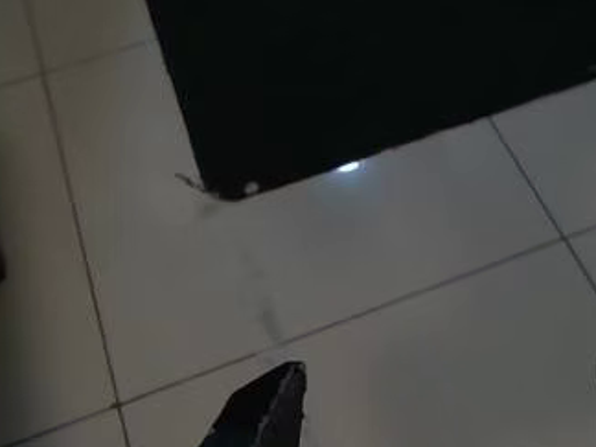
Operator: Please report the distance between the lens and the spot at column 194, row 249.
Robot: 93.4cm
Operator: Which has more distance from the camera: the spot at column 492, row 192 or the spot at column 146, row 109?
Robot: the spot at column 146, row 109
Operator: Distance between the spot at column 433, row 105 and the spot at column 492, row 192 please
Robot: 16.1cm
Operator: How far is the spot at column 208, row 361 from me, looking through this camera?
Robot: 85.0cm
